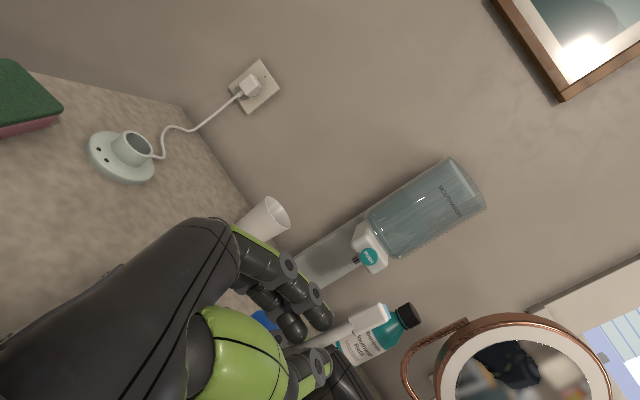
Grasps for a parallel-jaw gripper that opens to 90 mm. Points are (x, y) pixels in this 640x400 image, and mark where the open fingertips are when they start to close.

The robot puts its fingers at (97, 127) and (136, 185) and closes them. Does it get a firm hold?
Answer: Yes

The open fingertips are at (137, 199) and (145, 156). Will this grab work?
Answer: No

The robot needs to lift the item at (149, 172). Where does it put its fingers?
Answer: [[95, 128], [145, 184]]

